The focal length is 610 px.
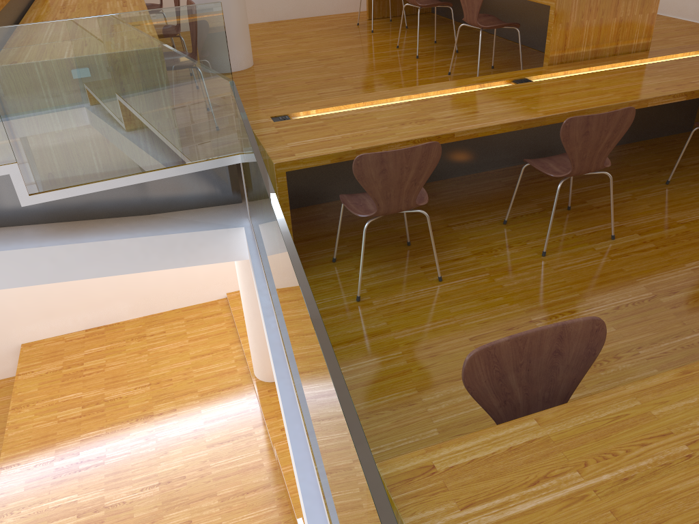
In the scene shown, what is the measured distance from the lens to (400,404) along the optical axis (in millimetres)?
2187

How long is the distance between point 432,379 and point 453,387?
3.5 inches

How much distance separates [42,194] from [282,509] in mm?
3518

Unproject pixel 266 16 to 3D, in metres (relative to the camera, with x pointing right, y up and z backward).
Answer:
(-0.89, 2.64, -6.49)

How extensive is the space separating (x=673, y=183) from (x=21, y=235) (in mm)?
3682

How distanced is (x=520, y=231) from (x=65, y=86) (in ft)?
7.71

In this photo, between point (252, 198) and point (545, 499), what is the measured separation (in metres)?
2.09

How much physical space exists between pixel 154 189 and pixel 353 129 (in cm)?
129

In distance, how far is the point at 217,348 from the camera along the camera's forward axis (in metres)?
7.19

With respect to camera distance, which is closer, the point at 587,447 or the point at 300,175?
the point at 587,447

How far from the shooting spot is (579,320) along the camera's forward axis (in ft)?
4.73

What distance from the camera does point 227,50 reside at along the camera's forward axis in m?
3.03

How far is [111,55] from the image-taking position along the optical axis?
2831 mm

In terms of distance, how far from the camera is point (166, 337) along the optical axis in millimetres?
7414

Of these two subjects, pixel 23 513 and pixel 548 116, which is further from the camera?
pixel 23 513

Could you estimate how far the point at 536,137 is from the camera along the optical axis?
387 cm

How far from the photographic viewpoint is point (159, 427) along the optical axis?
20.2ft

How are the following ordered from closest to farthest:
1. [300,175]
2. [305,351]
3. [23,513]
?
1. [305,351]
2. [300,175]
3. [23,513]

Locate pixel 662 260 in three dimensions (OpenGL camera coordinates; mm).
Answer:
(1501, 8, -2903)

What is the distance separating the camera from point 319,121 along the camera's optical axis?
9.88ft

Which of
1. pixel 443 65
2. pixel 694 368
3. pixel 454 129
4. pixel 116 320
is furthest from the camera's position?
pixel 116 320

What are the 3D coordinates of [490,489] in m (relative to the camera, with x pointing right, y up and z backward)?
(0.27, -0.44, -1.16)

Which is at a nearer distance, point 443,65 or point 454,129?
point 454,129
